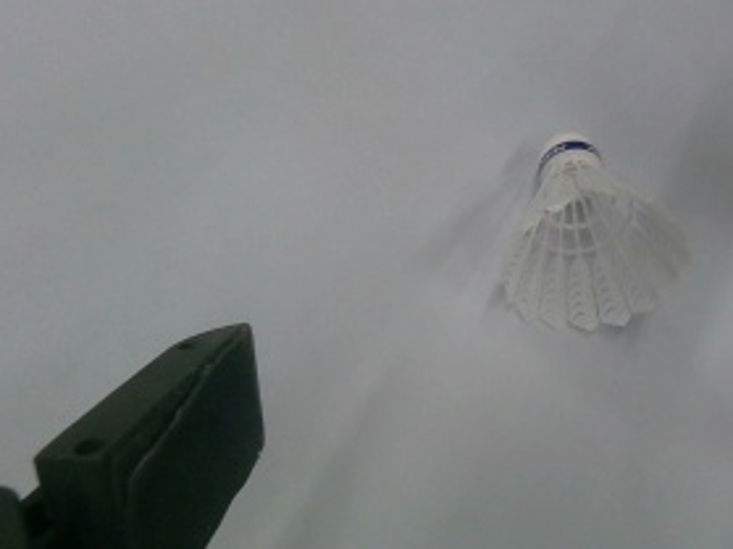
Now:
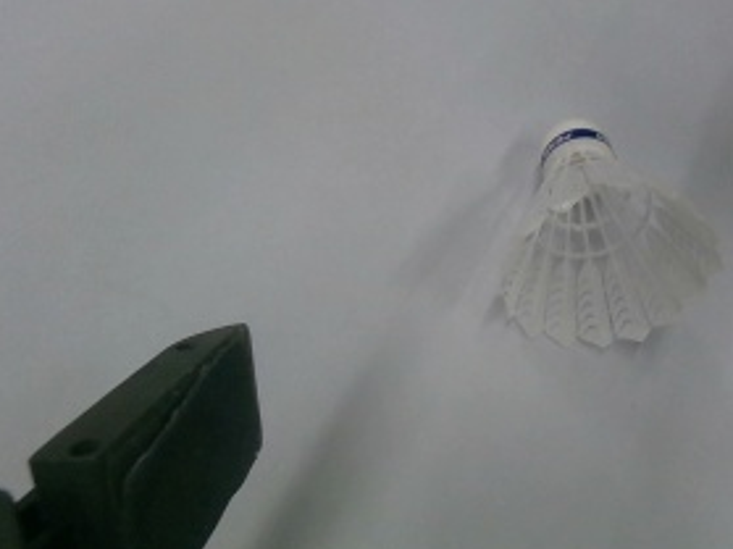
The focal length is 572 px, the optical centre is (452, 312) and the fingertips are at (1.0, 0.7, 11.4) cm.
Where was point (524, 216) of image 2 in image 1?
[523, 215]
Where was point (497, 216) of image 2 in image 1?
[500, 215]
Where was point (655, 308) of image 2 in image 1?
[635, 298]
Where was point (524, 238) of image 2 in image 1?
[523, 235]
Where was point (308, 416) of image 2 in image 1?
[319, 400]
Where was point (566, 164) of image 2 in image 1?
[560, 171]
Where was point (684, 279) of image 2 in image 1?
[660, 273]
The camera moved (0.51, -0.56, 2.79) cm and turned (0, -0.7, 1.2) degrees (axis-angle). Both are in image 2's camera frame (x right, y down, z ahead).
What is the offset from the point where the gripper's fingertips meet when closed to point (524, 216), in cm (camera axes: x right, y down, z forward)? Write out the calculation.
Match in image 1: (523, 215)
Lens distortion: small
With the camera's turn undone = (523, 215) rotated by (0, 0.7, -1.2) degrees = (528, 213)
Parallax in x = 528 − 524 = 4 px, too small to triangulate
Depth by eye ≈ 20.9 cm
Right of the camera = (x − centre x) × depth ÷ focal length = (524 − 452) × 20.9 ÷ 572 = 2.6 cm
Down from the camera = (y − centre y) × depth ÷ focal length = (216 − 312) × 20.9 ÷ 572 = -3.5 cm
Offset = (right, down, depth) − fingertips = (2.6, -3.5, 20.9) − (1.0, 0.7, 11.4) = (1.6, -4.2, 9.5) cm
Between the fingers? no
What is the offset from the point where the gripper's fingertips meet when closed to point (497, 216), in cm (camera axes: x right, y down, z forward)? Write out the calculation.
Match in image 1: (500, 215)
Lens distortion: small
With the camera's turn undone = (500, 215) rotated by (0, 0.7, -1.2) degrees = (505, 214)
Parallax in x = 505 − 497 = 8 px, too small to triangulate
Depth by eye ≈ 20.6 cm
Right of the camera = (x − centre x) × depth ÷ focal length = (497 − 452) × 20.6 ÷ 572 = 1.6 cm
Down from the camera = (y − centre y) × depth ÷ focal length = (216 − 312) × 20.6 ÷ 572 = -3.5 cm
Offset = (right, down, depth) − fingertips = (1.6, -3.5, 20.6) − (1.0, 0.7, 11.4) = (0.6, -4.2, 9.2) cm
Between the fingers? no
